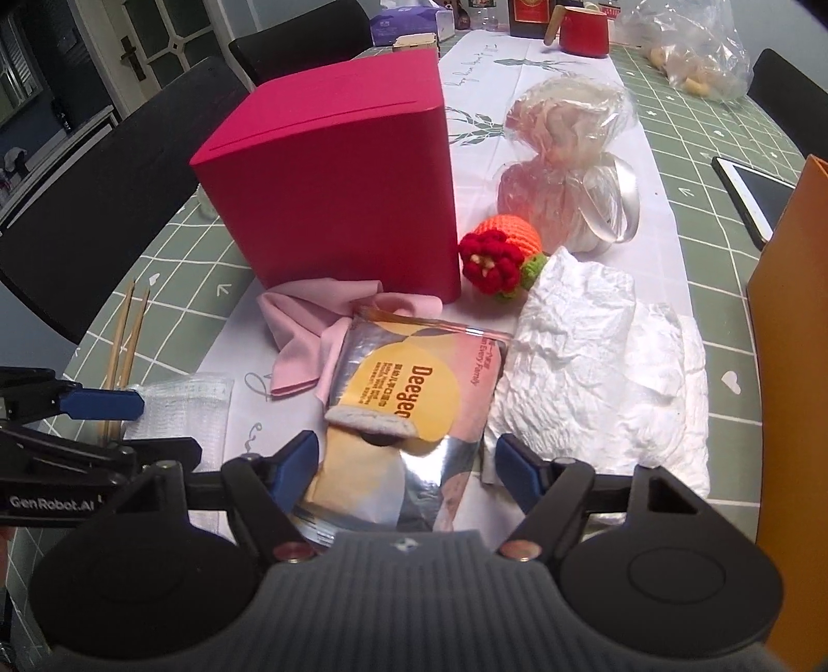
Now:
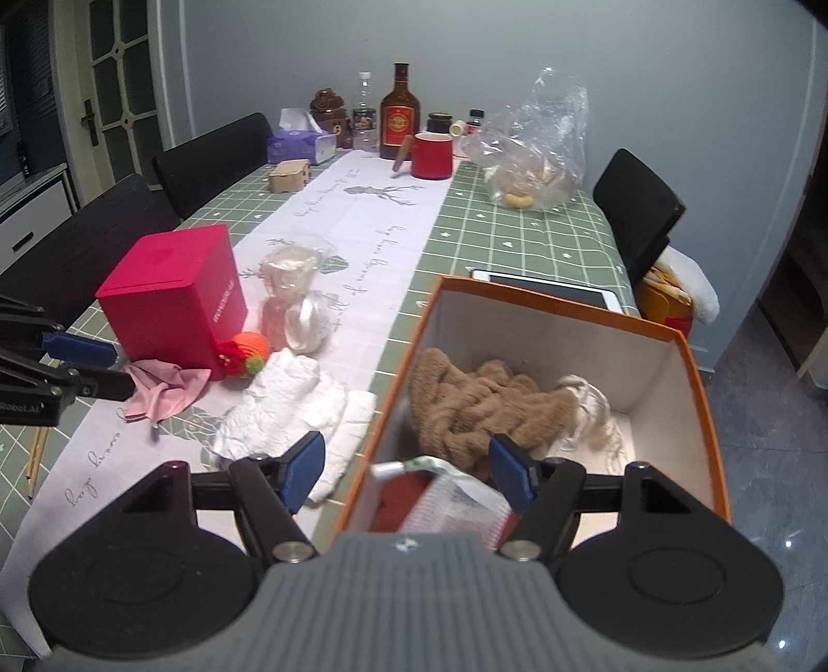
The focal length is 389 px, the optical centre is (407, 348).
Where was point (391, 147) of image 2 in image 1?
[525, 23]
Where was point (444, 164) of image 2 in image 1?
[601, 41]
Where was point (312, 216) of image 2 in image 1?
[473, 85]
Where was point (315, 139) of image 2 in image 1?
[435, 13]
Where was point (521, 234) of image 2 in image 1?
[722, 124]
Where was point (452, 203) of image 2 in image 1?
[632, 82]
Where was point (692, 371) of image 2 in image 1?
out of view
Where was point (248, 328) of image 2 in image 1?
[464, 216]
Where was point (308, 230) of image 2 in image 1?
[479, 98]
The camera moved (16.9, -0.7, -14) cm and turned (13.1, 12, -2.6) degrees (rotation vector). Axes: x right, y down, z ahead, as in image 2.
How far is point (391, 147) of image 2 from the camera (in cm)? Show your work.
Same point in image 1: (525, 23)
Lens distortion: too large to triangulate
Estimated depth ≈ 85.9 cm
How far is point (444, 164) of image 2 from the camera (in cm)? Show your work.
Same point in image 1: (601, 41)
Lens distortion: too large to triangulate
Estimated depth ≈ 75.7 cm
